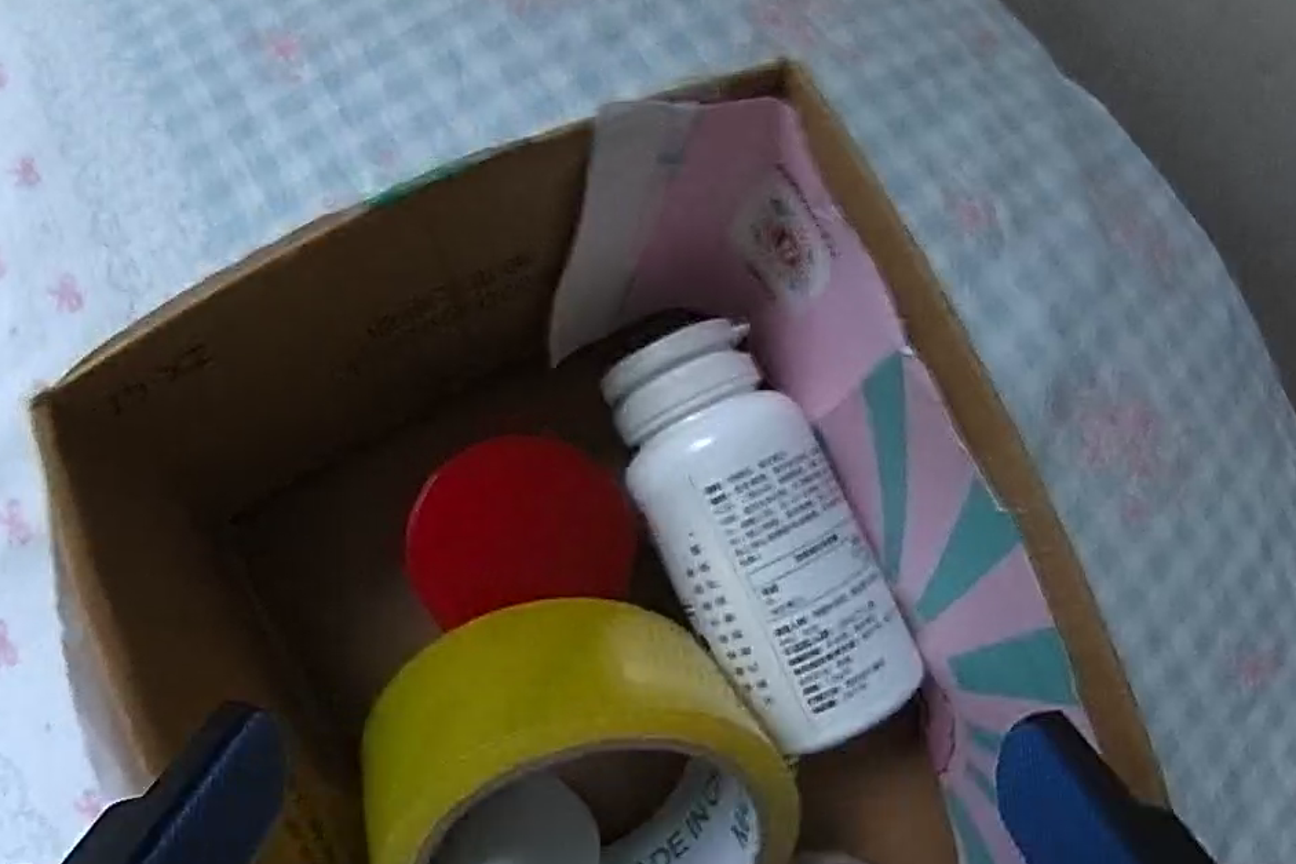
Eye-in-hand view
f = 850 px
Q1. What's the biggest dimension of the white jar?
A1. Approximately 104 mm

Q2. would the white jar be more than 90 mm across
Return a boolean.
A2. False

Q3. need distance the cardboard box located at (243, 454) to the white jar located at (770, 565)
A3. Approximately 128 mm

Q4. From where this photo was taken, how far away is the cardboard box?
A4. Approximately 189 mm

